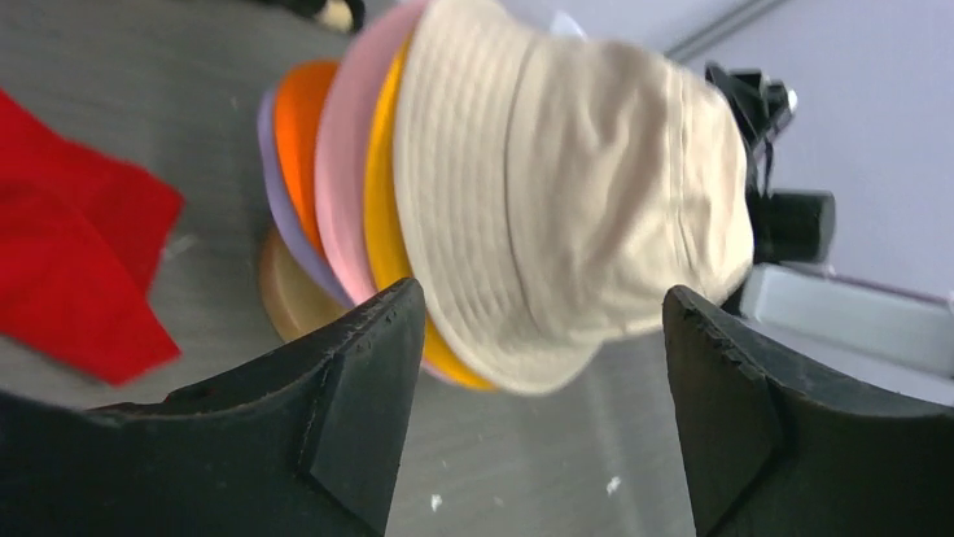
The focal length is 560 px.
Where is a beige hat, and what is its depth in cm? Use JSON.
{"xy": [570, 161], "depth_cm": 24.4}
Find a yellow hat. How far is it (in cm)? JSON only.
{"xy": [386, 254], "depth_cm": 25.8}
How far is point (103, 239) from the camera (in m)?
0.269
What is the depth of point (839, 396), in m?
0.072
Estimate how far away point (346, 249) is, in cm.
26.7
